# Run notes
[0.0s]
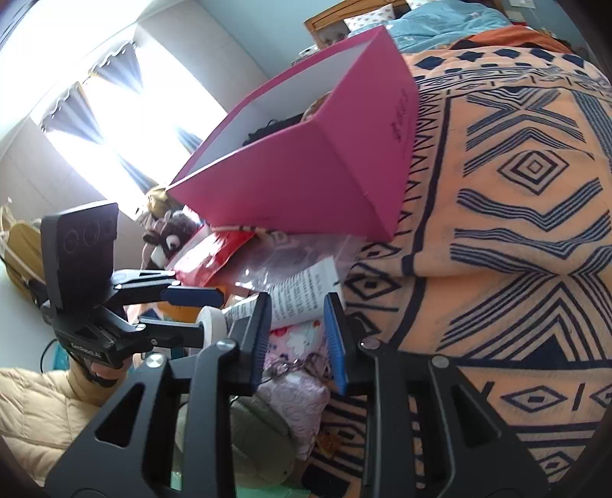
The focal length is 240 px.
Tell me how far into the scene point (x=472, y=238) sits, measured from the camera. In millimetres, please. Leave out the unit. 113
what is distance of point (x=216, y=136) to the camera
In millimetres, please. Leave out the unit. 352
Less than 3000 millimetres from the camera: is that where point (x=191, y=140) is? yep
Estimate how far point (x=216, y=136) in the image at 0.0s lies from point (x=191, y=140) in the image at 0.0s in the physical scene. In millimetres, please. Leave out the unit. 2300
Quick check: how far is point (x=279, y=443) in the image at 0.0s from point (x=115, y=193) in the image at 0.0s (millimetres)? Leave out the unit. 2517
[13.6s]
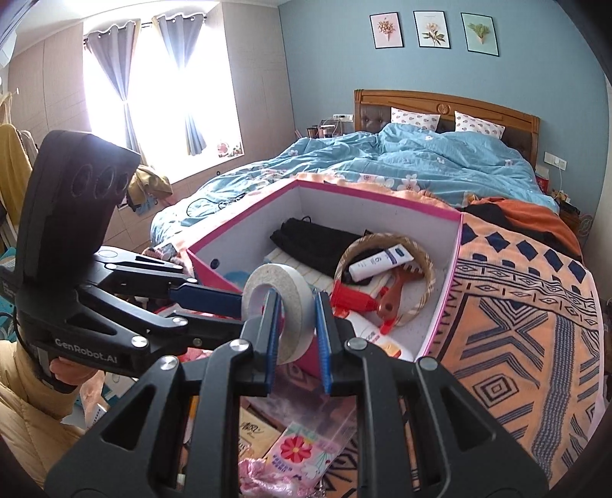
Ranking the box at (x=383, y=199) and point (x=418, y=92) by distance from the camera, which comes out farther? point (x=418, y=92)
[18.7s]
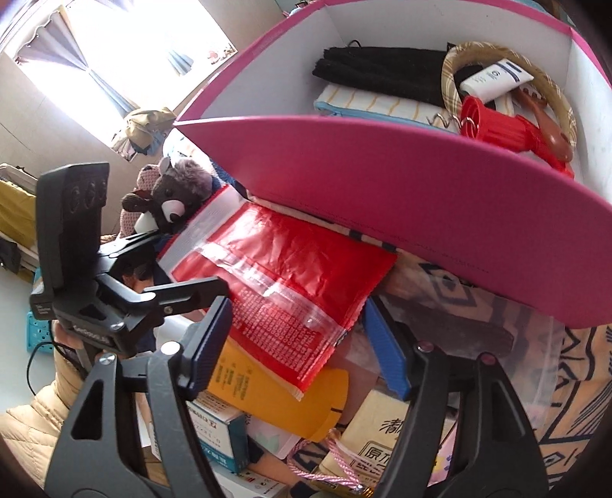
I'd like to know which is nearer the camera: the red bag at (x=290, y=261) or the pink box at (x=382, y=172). pink box
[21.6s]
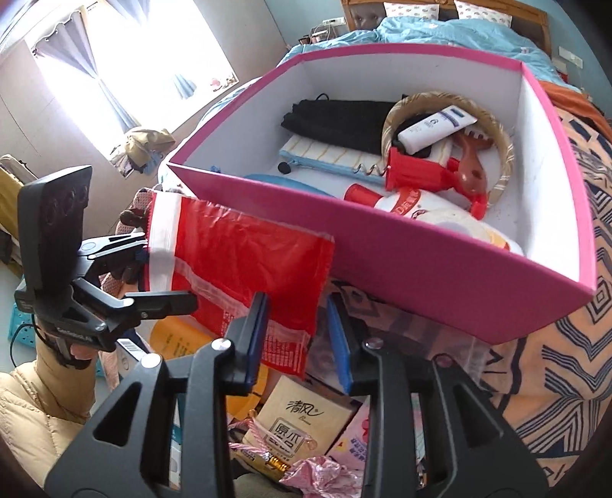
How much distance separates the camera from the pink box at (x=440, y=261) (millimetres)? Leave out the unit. 73
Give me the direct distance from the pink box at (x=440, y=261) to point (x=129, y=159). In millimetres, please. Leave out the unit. 2179
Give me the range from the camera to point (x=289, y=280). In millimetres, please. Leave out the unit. 122
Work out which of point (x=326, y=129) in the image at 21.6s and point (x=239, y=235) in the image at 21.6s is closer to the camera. point (x=239, y=235) in the image at 21.6s
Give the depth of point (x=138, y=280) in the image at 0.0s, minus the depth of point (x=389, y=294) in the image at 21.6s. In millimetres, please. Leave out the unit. 61
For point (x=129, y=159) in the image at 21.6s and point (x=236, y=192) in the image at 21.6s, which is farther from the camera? point (x=129, y=159) in the image at 21.6s
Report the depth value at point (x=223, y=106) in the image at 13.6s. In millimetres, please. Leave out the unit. 2183
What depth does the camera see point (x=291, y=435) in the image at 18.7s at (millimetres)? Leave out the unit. 113
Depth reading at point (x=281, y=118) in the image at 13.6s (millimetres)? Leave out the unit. 2571
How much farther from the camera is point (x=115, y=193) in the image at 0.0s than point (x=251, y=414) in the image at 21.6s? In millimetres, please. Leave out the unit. 1652
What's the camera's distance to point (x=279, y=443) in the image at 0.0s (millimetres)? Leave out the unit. 83
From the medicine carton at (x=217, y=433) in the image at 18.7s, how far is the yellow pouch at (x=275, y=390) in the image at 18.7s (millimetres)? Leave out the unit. 55
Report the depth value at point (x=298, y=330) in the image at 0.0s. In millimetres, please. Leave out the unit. 140
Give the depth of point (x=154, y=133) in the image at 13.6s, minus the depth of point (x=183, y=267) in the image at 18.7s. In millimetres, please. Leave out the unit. 1673
